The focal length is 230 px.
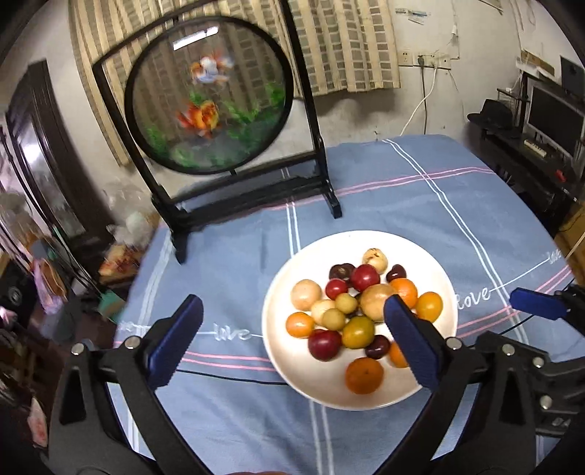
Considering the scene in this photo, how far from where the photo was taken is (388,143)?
0.54 meters

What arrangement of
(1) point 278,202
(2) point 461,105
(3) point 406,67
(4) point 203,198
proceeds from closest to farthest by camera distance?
(1) point 278,202 < (4) point 203,198 < (3) point 406,67 < (2) point 461,105

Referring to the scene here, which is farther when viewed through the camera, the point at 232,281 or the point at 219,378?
the point at 232,281

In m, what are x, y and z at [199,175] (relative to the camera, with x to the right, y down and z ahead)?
(-0.178, -0.108, 0.399)

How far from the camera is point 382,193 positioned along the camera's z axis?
1.407 ft

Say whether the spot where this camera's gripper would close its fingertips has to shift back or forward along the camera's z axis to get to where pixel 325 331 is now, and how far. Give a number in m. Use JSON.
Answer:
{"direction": "forward", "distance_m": 0.106}

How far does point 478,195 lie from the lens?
0.35 meters

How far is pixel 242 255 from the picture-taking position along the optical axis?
40.4 cm

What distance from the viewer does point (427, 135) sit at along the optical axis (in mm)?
549

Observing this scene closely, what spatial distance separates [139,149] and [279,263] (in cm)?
35.7

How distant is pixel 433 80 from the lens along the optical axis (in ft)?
2.53

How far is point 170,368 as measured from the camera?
6.9cm

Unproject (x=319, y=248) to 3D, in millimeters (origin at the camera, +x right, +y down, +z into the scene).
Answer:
(42, 25, 343)

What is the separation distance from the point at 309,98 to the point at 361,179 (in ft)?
0.71

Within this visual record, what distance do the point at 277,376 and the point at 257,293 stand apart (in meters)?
0.14

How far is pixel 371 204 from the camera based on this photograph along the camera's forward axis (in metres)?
0.42

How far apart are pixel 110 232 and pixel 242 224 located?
1105mm

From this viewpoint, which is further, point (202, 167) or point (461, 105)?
point (461, 105)

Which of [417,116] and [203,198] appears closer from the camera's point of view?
[203,198]

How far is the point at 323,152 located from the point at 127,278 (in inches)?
42.61

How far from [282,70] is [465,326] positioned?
1.547ft

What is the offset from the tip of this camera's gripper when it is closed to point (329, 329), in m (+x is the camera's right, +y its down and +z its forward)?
(0.043, 0.077, 0.107)

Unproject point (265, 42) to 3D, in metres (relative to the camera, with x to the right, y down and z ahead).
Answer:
(-0.042, -0.297, 0.257)

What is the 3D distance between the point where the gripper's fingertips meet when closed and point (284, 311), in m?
0.18

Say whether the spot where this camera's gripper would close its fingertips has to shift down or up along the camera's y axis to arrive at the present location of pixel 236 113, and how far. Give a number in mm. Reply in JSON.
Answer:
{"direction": "up", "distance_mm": 236}

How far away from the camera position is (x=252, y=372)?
0.824 ft

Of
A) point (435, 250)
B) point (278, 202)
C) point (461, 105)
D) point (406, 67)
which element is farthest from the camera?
point (461, 105)
